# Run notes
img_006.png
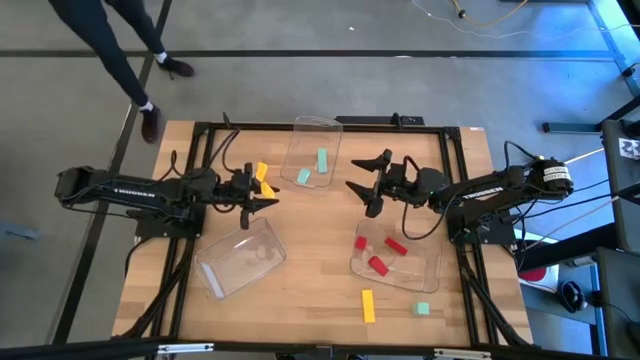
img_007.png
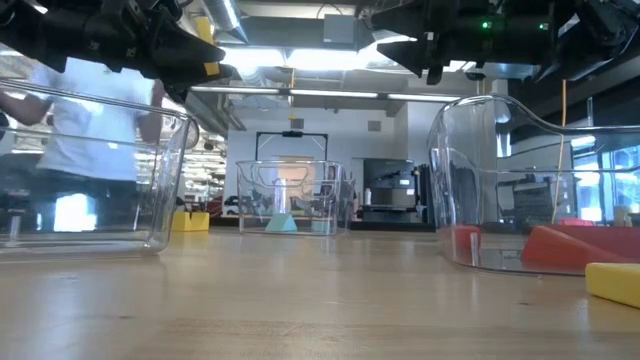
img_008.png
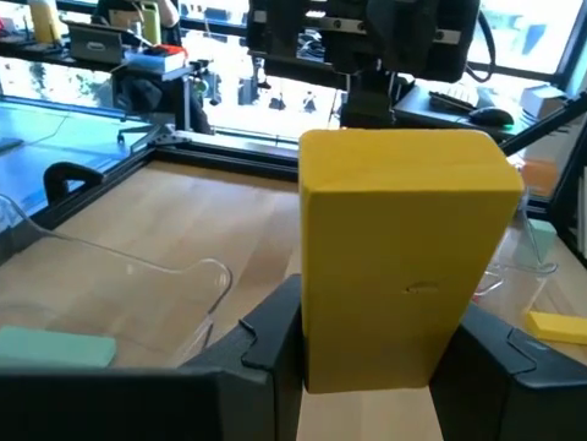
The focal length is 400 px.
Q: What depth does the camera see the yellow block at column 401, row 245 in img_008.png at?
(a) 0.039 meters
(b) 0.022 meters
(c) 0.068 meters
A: (c)
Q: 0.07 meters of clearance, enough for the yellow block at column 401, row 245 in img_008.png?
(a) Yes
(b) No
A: (a)
